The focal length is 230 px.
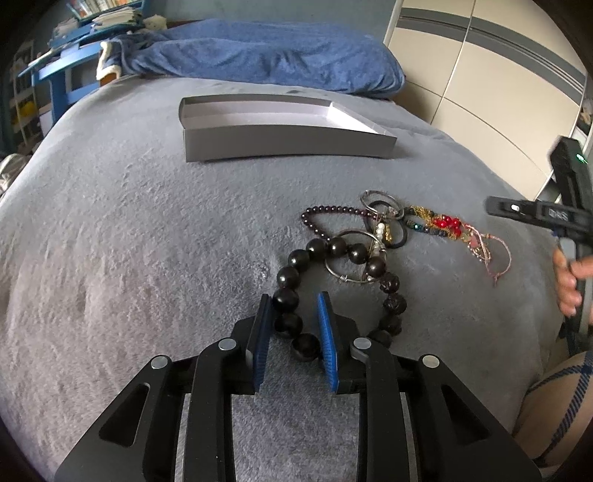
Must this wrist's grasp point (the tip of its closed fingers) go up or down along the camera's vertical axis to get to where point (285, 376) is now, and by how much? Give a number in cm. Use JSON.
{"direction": "down", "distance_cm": 2.8}

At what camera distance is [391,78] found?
779 mm

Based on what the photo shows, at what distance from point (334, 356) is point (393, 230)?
0.495 ft

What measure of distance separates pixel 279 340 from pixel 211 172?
165 millimetres

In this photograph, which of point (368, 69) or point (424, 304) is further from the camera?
point (368, 69)

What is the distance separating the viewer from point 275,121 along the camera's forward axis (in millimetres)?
332

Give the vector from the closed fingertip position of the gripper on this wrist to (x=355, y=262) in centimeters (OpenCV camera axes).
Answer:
(4.2, -2.3, 2.5)

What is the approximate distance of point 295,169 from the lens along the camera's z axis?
0.23 m

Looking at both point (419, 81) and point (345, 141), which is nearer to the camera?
point (345, 141)

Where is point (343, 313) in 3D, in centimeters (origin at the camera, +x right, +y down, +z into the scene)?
(2.7, 4.0, 12.8)

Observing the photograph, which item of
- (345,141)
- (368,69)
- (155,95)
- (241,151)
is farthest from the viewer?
(368,69)

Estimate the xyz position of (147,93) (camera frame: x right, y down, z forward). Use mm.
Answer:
(-403, -409, 416)

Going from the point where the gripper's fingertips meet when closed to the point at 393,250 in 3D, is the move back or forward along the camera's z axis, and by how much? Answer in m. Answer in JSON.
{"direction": "forward", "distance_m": 0.044}

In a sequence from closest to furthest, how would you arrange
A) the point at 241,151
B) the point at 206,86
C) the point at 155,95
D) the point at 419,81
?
1. the point at 241,151
2. the point at 155,95
3. the point at 206,86
4. the point at 419,81

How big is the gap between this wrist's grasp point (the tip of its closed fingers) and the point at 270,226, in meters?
0.06

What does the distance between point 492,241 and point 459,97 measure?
141.6 centimetres

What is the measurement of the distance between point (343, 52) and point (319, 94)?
1.388ft

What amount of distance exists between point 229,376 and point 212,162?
0.688 feet

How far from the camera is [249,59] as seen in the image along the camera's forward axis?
67.5cm

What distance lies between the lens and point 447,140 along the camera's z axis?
2.082ft

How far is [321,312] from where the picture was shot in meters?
0.10

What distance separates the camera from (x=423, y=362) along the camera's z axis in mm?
57

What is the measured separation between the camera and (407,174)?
29.6cm

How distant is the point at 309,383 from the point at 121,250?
0.474 ft

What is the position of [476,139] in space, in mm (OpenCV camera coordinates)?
(1092, -643, 949)

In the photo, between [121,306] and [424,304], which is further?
[424,304]

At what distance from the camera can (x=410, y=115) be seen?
31.27 inches
